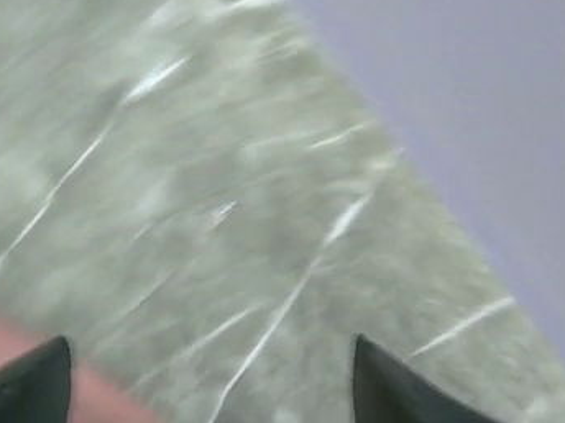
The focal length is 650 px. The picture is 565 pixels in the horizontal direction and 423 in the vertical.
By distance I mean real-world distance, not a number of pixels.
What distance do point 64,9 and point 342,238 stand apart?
0.146 m

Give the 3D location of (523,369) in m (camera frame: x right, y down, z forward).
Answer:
(0.115, 0.076, 0.313)

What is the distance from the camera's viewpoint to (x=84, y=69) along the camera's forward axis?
249 mm

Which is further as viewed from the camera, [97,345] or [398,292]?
[398,292]

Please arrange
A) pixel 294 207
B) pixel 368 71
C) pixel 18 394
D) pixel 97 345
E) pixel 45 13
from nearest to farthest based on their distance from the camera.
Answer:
pixel 18 394 < pixel 97 345 < pixel 45 13 < pixel 294 207 < pixel 368 71

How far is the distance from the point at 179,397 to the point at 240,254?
0.202ft

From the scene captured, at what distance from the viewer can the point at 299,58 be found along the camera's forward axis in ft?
0.967

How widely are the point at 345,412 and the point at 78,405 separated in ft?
0.363

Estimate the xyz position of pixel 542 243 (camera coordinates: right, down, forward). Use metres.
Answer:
(0.114, 0.015, 0.293)

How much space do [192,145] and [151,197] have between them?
29mm

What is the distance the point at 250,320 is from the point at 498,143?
0.125m

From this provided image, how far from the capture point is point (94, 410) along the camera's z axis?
0.717 ft

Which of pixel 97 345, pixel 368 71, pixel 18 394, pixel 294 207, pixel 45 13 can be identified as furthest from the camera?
pixel 368 71

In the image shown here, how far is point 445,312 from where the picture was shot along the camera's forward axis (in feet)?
0.983

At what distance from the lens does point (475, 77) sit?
10.45 inches

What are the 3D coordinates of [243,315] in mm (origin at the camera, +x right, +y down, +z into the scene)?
(-16, 42, 255)

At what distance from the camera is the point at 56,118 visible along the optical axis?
239 millimetres

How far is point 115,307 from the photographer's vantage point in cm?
23.3

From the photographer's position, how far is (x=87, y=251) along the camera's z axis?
233 mm

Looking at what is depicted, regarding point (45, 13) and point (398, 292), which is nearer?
point (45, 13)

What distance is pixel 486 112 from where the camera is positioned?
271 mm

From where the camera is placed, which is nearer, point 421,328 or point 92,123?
point 92,123

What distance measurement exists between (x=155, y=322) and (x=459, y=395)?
5.72 inches
